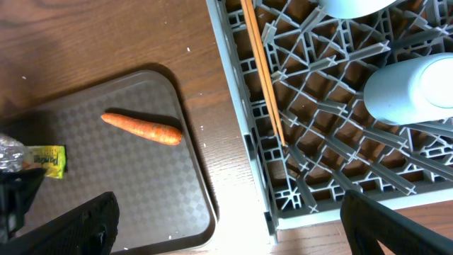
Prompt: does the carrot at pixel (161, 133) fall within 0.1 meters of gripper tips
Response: no

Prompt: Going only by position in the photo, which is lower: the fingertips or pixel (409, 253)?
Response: pixel (409, 253)

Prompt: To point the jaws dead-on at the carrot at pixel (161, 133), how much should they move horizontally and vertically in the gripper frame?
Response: left: 0.098 meters; down: 0.083 meters

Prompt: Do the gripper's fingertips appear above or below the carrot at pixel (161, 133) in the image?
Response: below

